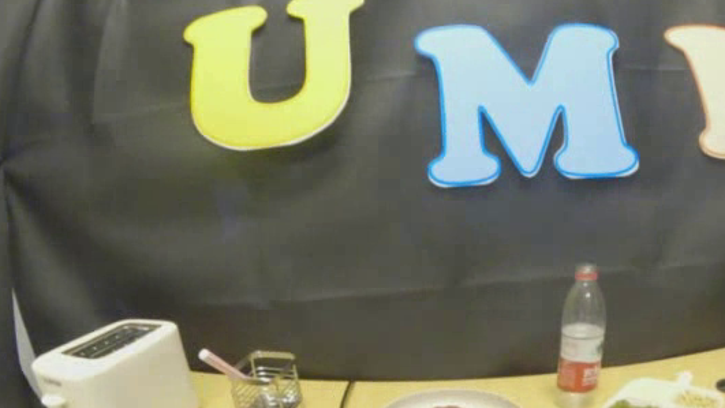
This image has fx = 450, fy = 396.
Operator: Report the depth value at point 79,208. In millimetres, please. Number only.
Robot: 788
Operator: Report the depth value at point 574,329. In millimetres, please. Number only.
Robot: 535
Operator: Report the depth value at point 437,221. In millimetres, please. Number only.
Robot: 728
Operator: Report the depth value at point 295,243. In millimetres, please. Number only.
Robot: 752
